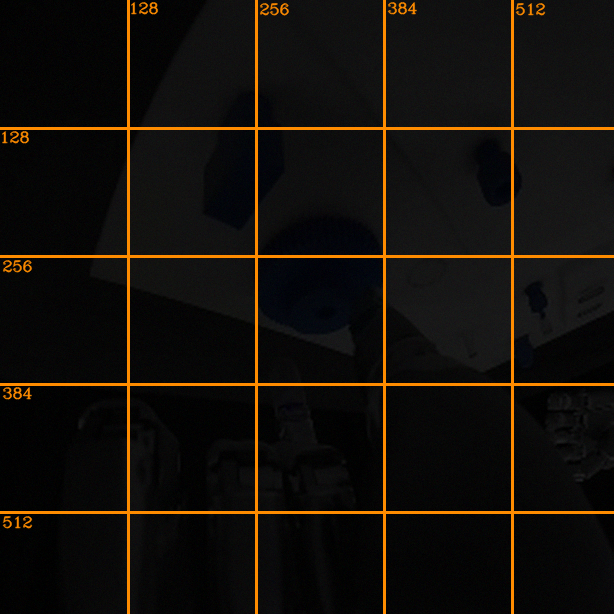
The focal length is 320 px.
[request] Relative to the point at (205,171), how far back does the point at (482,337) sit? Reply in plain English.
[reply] Close to 16.9 centimetres.
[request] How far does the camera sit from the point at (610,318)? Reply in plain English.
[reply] 28.2 centimetres, roughly.
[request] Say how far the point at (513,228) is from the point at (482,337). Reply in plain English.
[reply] approx 16.6 centimetres
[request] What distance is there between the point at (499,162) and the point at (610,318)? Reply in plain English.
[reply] Looks like 36.8 centimetres.
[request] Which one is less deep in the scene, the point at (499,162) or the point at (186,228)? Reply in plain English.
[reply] The point at (499,162), it seems.
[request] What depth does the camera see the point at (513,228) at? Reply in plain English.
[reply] I'd estimate 13.0 centimetres.
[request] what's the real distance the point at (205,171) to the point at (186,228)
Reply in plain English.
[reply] They're about 3.2 centimetres apart.
